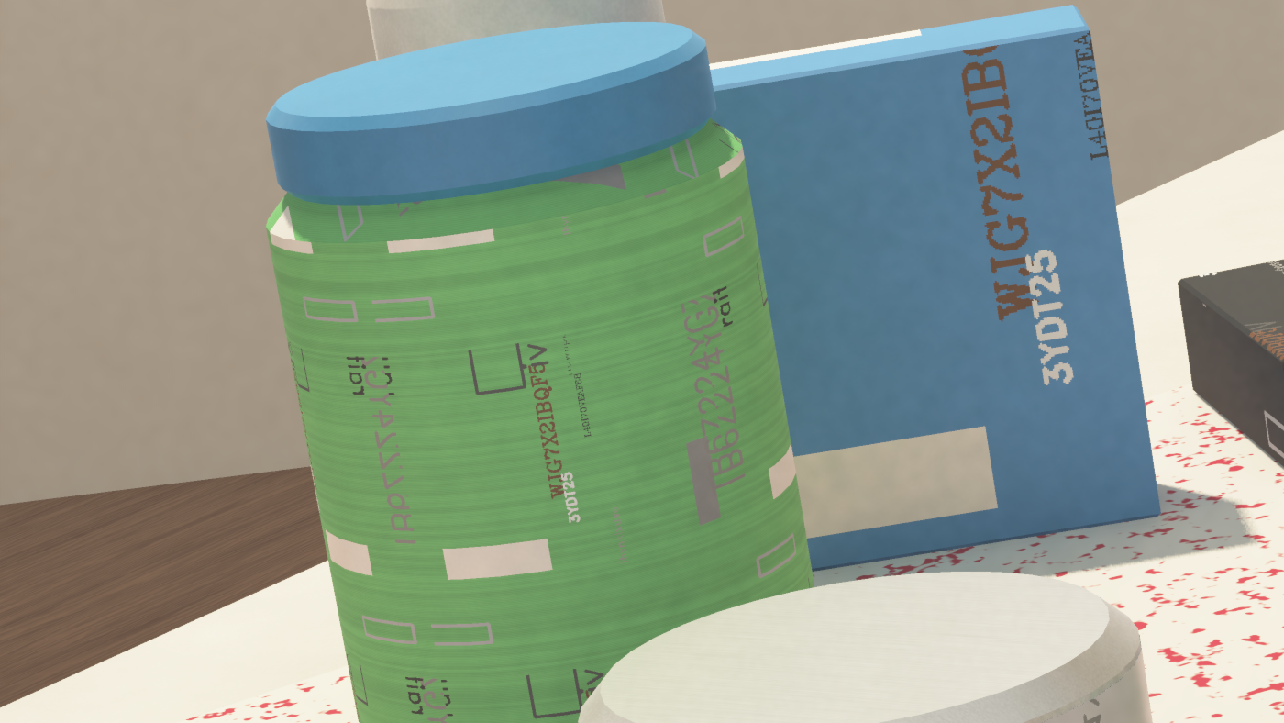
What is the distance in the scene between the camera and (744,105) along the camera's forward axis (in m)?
0.860

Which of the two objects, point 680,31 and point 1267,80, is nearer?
point 680,31

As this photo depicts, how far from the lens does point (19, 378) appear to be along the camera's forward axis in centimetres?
421.8

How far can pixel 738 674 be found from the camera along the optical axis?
0.698 metres

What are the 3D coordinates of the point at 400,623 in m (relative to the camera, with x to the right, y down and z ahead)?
(-0.040, 0.044, 0.782)

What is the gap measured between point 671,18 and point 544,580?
329.1 centimetres

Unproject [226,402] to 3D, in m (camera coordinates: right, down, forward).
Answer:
(-0.372, 0.037, 4.192)

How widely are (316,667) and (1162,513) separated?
16.2 centimetres

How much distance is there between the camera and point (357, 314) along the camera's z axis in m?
0.768

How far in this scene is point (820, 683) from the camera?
0.686m

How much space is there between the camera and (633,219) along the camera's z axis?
0.762m

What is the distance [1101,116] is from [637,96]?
0.419ft

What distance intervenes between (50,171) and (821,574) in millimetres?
3342

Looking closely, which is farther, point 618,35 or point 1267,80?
point 1267,80

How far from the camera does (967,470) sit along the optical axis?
0.875 metres

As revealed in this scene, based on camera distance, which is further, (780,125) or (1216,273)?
(1216,273)

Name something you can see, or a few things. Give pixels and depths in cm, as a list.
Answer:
- jar [529,363]: 76.1 cm

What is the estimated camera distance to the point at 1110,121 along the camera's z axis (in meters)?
4.004
